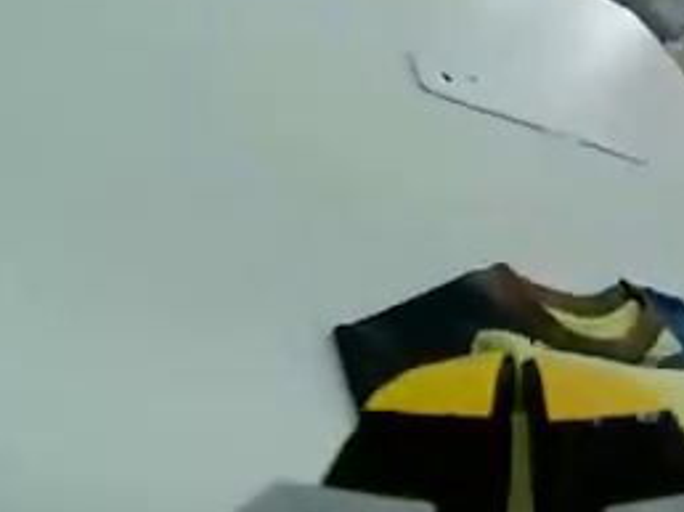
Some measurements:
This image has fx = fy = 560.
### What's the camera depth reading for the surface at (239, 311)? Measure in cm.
23.8 centimeters

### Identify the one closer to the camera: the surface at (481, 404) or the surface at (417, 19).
the surface at (481, 404)

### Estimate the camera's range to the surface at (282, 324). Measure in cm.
24.3 centimeters

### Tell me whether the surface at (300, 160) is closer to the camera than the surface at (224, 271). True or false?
false

